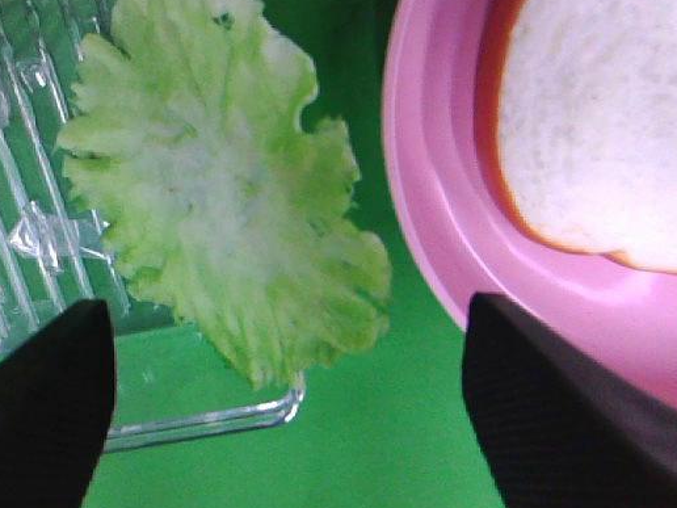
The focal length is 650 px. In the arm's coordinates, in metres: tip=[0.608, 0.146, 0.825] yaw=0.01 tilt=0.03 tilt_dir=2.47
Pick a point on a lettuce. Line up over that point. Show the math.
Lettuce: at (226, 201)
Going straight down, the gripper lands at: (286, 267)
Error right in the picture ≈ -0.016 m
Error up in the picture ≈ 0.009 m
Picture right, in the arm's axes = (cos(yaw), sin(yaw)) = (cos(0.01), sin(0.01)) = (1.000, 0.010)
Picture up, in the arm's axes = (-sin(yaw), cos(yaw)) = (-0.010, 1.000)
Move = error right × picture right + error up × picture up = -0.016 × (1.000, 0.010) + 0.009 × (-0.010, 1.000) = (-0.016, 0.009) m
Target = tip + move = (0.608, 0.146) + (-0.016, 0.009) = (0.592, 0.155) m
Length of the move = √((-0.016)² + 0.009²) = 0.018 m
Lined up already (within 0.02 m)? 0.018 < 0.02, so yes
